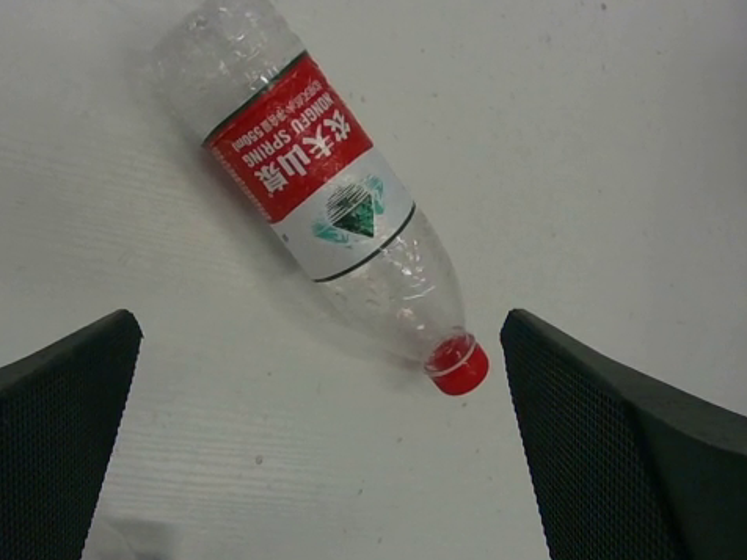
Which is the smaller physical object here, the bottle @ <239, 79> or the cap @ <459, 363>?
The cap

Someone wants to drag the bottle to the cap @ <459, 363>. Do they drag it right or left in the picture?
Right

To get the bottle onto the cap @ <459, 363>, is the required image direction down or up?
Down

